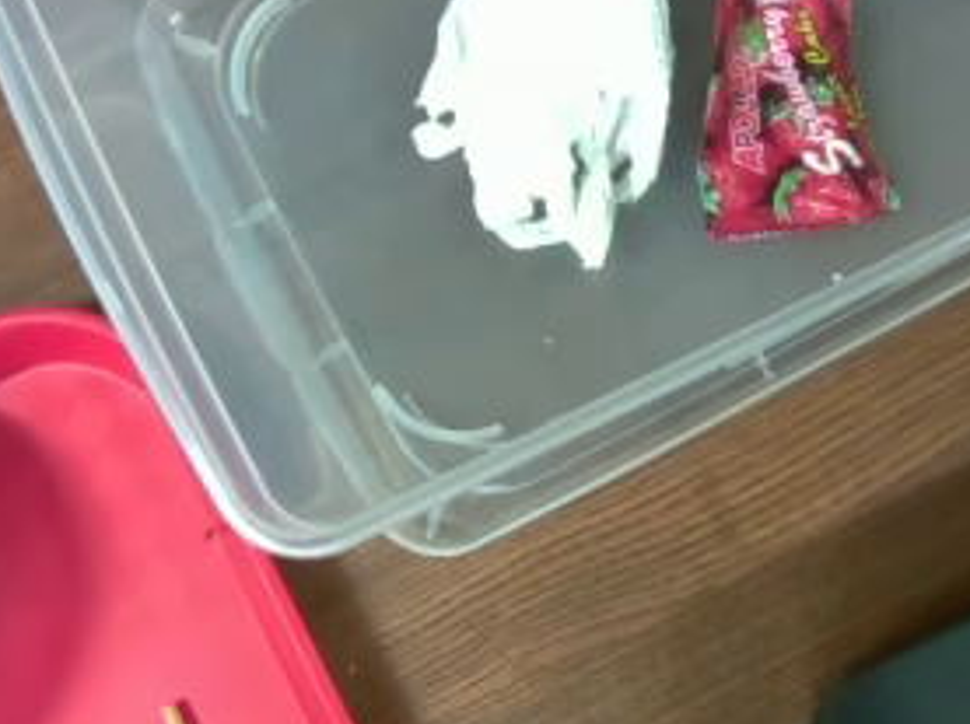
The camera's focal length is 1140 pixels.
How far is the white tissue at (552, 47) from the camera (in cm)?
30.7
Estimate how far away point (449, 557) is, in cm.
32.5
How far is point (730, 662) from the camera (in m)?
0.321
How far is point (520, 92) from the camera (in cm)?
30.3
